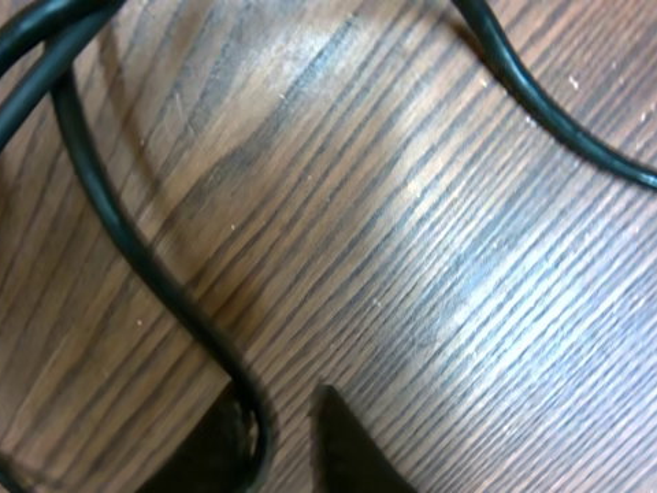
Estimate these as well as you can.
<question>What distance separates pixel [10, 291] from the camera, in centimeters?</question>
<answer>11.4</answer>
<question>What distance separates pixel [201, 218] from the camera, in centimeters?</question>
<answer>11.3</answer>
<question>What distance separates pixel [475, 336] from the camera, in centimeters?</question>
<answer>12.6</answer>
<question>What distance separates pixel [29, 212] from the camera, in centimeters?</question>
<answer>10.9</answer>
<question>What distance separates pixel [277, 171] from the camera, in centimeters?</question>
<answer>11.2</answer>
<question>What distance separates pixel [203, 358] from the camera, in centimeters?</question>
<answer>12.2</answer>
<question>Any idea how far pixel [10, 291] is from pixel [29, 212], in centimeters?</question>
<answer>2.3</answer>
